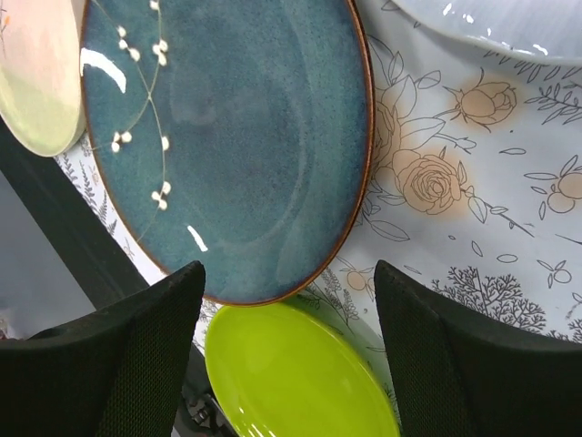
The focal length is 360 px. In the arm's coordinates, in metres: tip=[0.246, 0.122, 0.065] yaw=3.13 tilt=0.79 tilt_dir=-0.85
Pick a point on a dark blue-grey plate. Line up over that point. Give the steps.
Dark blue-grey plate: at (229, 109)
Going straight down, the gripper lands at: (321, 248)
Error right in the picture ≈ -0.071 m
Error up in the picture ≈ 0.063 m
Picture right, in the arm's axes = (cos(yaw), sin(yaw)) = (cos(3.13), sin(3.13)) = (-1.000, 0.012)
Picture up, in the arm's axes = (-sin(yaw), cos(yaw)) = (-0.012, -1.000)
Move = error right × picture right + error up × picture up = -0.071 × (-1.000, 0.012) + 0.063 × (-0.012, -1.000) = (0.070, -0.064) m
New position = tip + move = (0.246, 0.122) + (0.070, -0.064) = (0.316, 0.058) m
Distance to move = √(0.070² + (-0.064)²) = 0.095 m
Lined up before the move (within 0.02 m)? 0.095 ≥ 0.02, so no
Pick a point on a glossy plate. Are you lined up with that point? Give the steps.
Glossy plate: at (526, 29)
Going straight down, the gripper lands at: (321, 248)
Error right in the picture ≈ 0.070 m
Error up in the picture ≈ 0.085 m
Picture right, in the arm's axes = (cos(yaw), sin(yaw)) = (cos(3.13), sin(3.13)) = (-1.000, 0.012)
Picture up, in the arm's axes = (-sin(yaw), cos(yaw)) = (-0.012, -1.000)
Move = error right × picture right + error up × picture up = 0.070 × (-1.000, 0.012) + 0.085 × (-0.012, -1.000) = (-0.071, -0.084) m
New position = tip + move = (0.246, 0.122) + (-0.071, -0.084) = (0.175, 0.038) m
Distance to move = √((-0.071)² + (-0.084)²) = 0.110 m
Lined up (within 0.02 m)? 0.110 ≥ 0.02, so no
